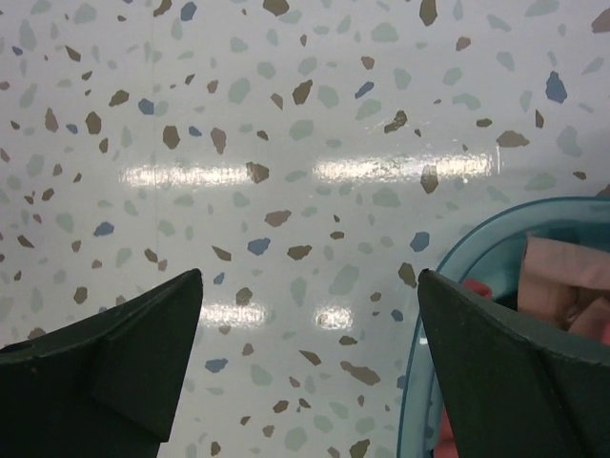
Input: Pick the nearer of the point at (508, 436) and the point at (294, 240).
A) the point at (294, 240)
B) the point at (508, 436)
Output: B
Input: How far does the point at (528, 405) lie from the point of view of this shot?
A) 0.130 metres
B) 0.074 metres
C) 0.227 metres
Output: B
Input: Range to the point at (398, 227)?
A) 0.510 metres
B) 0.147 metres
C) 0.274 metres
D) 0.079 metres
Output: C
